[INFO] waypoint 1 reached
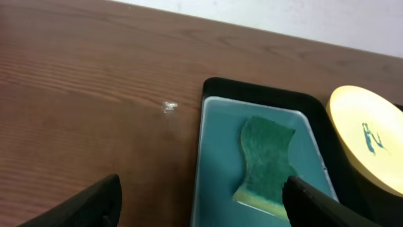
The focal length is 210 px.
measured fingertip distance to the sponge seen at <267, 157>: 167 mm
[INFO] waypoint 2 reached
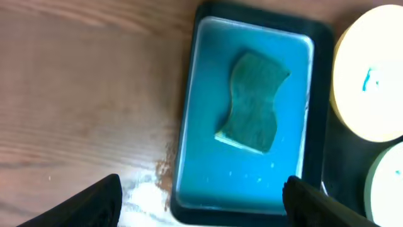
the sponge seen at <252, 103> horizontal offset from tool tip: 63 mm right
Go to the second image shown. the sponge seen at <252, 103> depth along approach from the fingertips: 169 mm
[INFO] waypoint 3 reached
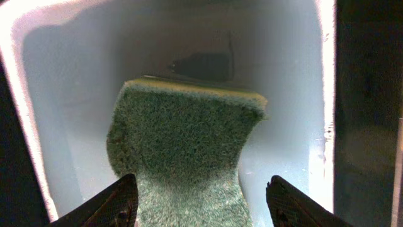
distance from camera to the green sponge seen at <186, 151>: 89 mm
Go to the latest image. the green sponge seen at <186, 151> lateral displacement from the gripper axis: 7 mm left
